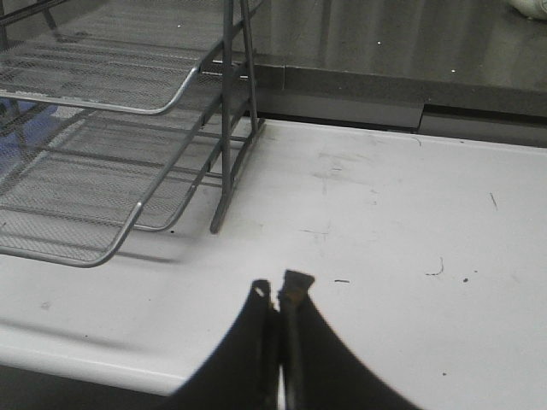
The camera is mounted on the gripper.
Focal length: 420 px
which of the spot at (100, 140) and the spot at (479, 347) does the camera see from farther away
the spot at (100, 140)
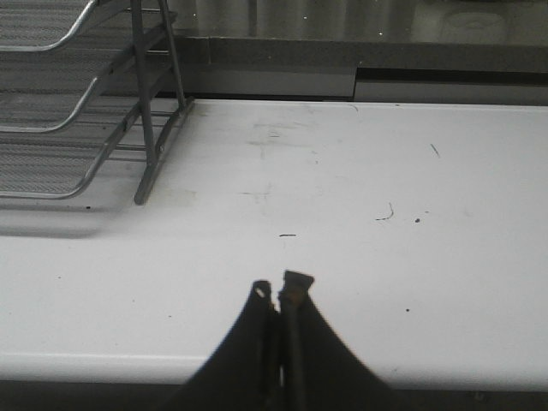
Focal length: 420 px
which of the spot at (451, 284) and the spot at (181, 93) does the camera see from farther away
the spot at (181, 93)
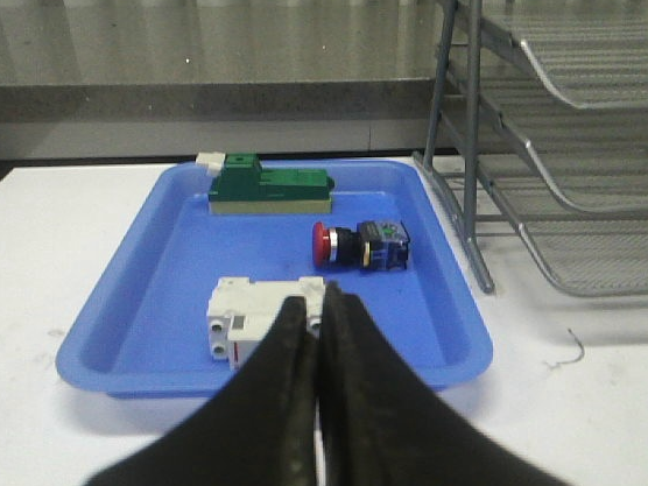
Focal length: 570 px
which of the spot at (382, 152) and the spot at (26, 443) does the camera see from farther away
the spot at (382, 152)
